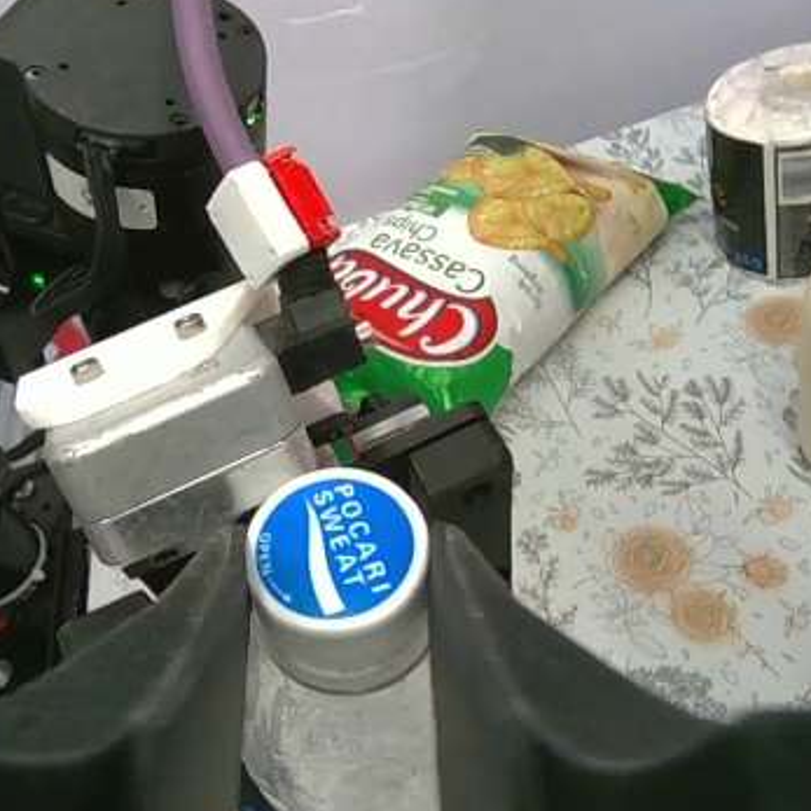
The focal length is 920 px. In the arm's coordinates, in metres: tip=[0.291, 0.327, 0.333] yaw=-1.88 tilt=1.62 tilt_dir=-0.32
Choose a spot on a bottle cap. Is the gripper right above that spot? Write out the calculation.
Bottle cap: at (340, 538)
Spot straight below the gripper: (345, 548)
Error right in the picture ~ 0.004 m
Error up in the picture ~ -0.008 m
Picture right, in the arm's axes = (cos(yaw), sin(yaw)) = (cos(-1.88), sin(-1.88)) = (-0.304, -0.953)
Picture up, in the arm's axes = (-sin(yaw), cos(yaw)) = (0.953, -0.304)
Move = error right * picture right + error up * picture up = 0.004 * (-0.304, -0.953) + (-0.008) * (0.953, -0.304) = (-0.009, -0.001) m
Target = tip + move = (0.291, 0.327) + (-0.009, -0.001) = (0.282, 0.326) m
Distance to move = sqrt((-0.009)**2 + (-0.001)**2) = 0.009 m
Lined up (within 0.02 m)? 0.009 < 0.02, so yes
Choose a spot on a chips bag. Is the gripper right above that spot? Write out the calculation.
Chips bag: at (463, 281)
Spot straight below the gripper: (345, 548)
Error right in the picture ~ -0.004 m
Error up in the picture ~ 0.344 m
Picture right, in the arm's axes = (cos(yaw), sin(yaw)) = (cos(-1.88), sin(-1.88)) = (-0.304, -0.953)
Picture up, in the arm's axes = (-sin(yaw), cos(yaw)) = (0.953, -0.304)
Move = error right * picture right + error up * picture up = -0.004 * (-0.304, -0.953) + 0.344 * (0.953, -0.304) = (0.329, -0.101) m
Target = tip + move = (0.291, 0.327) + (0.329, -0.101) = (0.620, 0.226) m
Distance to move = sqrt(0.329**2 + (-0.101)**2) = 0.344 m
Lined up (within 0.02 m)? 0.344 >= 0.02, so no
